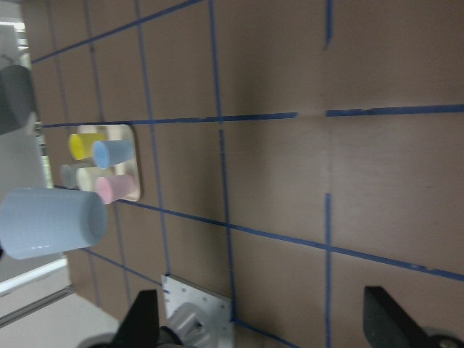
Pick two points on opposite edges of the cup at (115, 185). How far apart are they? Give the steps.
Physical size ~ 6.5 cm
Endpoints: (114, 175), (117, 199)
Size in the image = sqrt((117 - 114)**2 + (199 - 175)**2) = 24 px
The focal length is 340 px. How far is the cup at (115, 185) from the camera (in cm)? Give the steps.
Depth = focal length * physical size / size in the image = 340 * 6.5 / 24 = 92.1 cm
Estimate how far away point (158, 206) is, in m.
0.927
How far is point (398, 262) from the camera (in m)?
0.537
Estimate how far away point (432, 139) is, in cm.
46.4
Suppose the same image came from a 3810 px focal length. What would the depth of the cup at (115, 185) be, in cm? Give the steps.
Depth = focal length * physical size / size in the image = 3810 * 6.5 / 24 = 1031.9 cm
